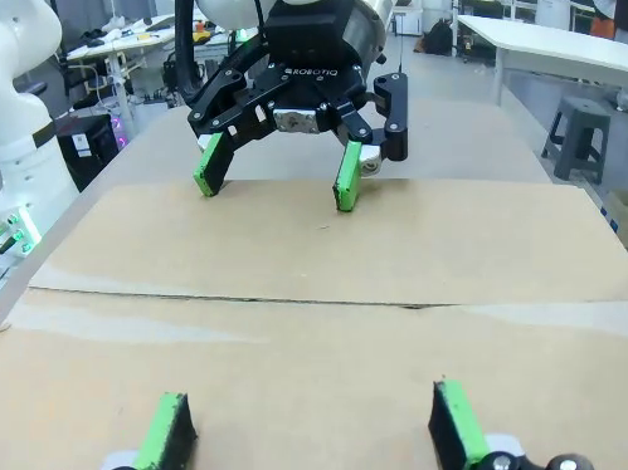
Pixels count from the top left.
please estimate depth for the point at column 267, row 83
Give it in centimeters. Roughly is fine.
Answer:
Around 30 cm.
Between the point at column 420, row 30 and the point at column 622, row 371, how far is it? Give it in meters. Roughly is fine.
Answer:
~5.29 m
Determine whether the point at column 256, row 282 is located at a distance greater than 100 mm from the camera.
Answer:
yes
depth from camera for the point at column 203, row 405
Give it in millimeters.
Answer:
Approximately 159 mm.
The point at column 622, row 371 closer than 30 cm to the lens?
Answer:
yes
